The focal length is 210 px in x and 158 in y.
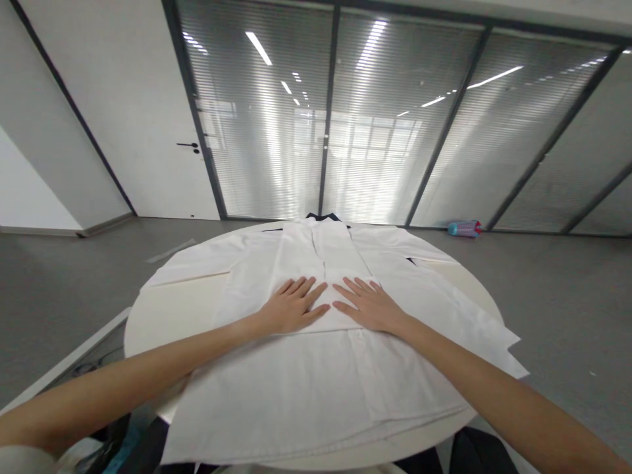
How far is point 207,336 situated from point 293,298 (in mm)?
153

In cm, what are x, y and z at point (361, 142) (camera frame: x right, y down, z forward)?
(152.0, -408.7, 673.6)

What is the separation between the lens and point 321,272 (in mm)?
503

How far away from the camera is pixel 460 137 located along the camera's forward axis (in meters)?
2.892

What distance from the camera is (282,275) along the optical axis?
0.503 m

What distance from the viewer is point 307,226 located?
28.69 inches

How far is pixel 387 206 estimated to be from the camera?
632.6 cm

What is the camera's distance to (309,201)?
5388 millimetres

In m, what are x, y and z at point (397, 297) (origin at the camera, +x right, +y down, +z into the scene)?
(0.179, 0.174, 0.441)

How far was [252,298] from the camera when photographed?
0.446 meters

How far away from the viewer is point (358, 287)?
0.454 m

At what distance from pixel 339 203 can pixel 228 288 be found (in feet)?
16.597

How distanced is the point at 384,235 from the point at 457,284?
30.1 centimetres

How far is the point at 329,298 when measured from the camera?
41.4 cm

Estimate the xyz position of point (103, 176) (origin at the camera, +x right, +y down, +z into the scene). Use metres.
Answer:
(-2.101, -0.802, 2.260)
